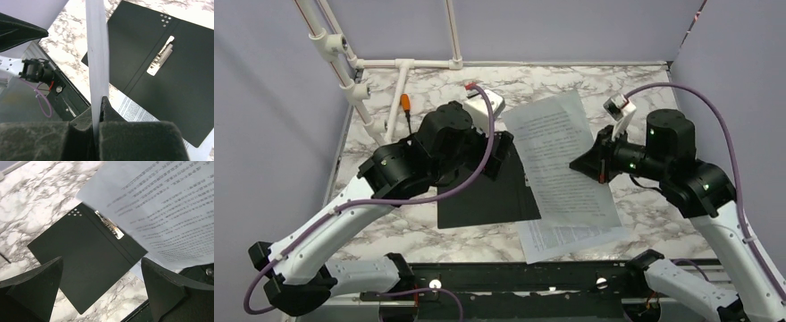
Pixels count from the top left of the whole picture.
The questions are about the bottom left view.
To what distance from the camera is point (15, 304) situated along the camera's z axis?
7.2 centimetres

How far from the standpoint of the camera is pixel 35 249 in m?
0.47

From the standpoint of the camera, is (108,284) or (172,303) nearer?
(172,303)

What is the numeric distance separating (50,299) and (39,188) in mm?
533

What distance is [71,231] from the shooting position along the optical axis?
0.48 meters

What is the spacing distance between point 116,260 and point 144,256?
10.2 cm

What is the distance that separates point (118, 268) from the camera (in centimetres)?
45.5

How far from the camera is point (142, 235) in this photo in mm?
249

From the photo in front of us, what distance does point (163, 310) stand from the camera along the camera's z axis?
91 millimetres

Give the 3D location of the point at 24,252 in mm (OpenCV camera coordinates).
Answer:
(-298, 34, 463)

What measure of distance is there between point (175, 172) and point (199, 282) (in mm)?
127

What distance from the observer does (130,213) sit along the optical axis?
0.21 metres

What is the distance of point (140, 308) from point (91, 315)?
0.530ft

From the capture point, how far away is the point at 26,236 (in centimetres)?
47.5

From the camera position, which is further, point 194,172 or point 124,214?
point 124,214

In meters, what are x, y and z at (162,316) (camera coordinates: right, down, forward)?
(0.039, 0.053, 0.093)

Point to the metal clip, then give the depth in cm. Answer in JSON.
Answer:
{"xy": [108, 225], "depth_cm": 48.4}

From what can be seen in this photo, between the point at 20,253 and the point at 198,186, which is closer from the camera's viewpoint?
the point at 198,186
